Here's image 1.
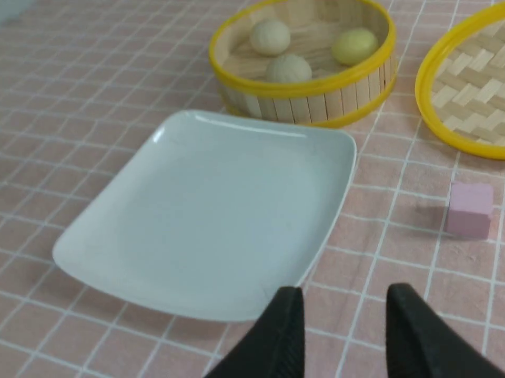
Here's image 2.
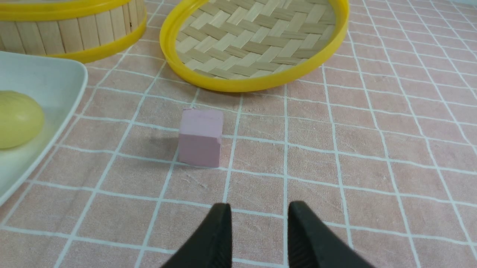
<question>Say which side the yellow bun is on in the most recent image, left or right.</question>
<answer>Left.</answer>
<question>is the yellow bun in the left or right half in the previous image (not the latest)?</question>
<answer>Right.</answer>
